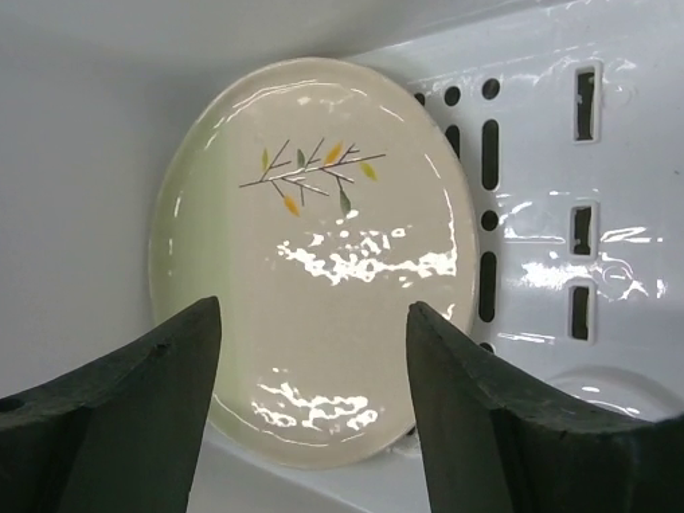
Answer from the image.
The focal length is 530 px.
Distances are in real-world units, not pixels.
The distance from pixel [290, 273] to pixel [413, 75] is 11.9 cm.
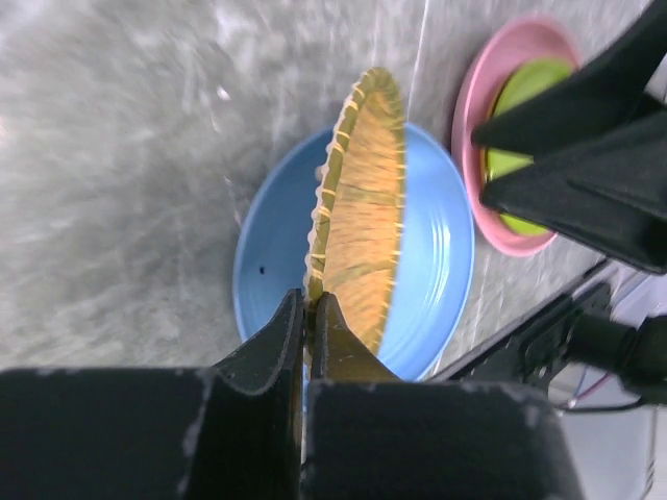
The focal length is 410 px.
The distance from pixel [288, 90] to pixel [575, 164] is 16.2 cm.
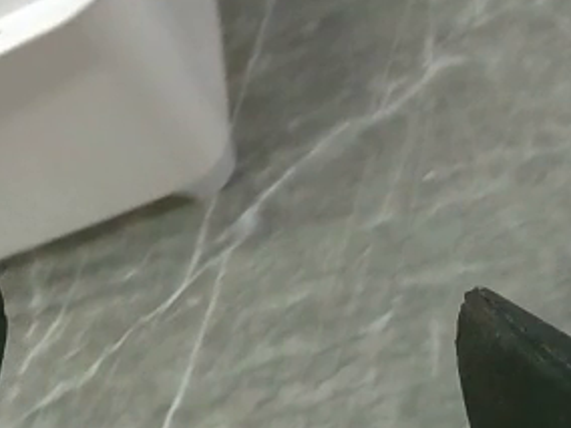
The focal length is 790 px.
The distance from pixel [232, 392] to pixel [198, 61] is 17.0 cm.
